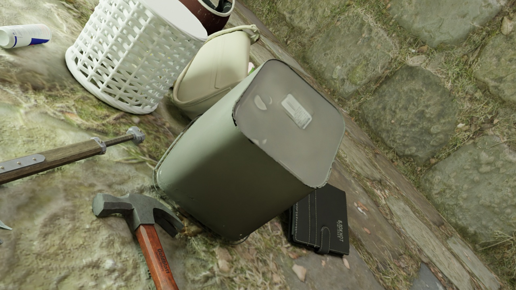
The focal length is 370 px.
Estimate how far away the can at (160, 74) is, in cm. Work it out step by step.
Opposite edges: (139, 68), (184, 68)
Real size ≈ 10.6 cm
Apparent size = 184 − 139 = 45 px
Depth = focal length × real size / apparent size = 370 × 10.6 / 45 = 87.2 cm
